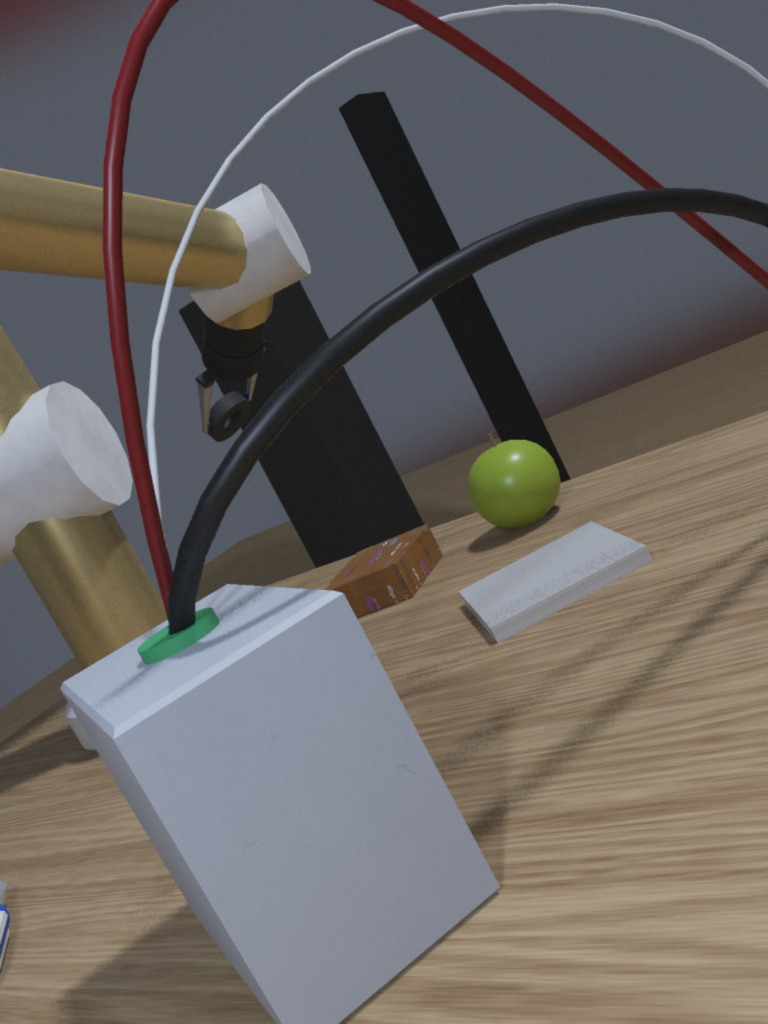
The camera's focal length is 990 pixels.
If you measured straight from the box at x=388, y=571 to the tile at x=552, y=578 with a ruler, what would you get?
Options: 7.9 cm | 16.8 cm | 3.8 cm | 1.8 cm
16.8 cm
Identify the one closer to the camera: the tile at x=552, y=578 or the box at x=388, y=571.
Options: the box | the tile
the tile
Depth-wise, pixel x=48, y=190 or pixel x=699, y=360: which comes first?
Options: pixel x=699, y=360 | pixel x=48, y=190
pixel x=48, y=190
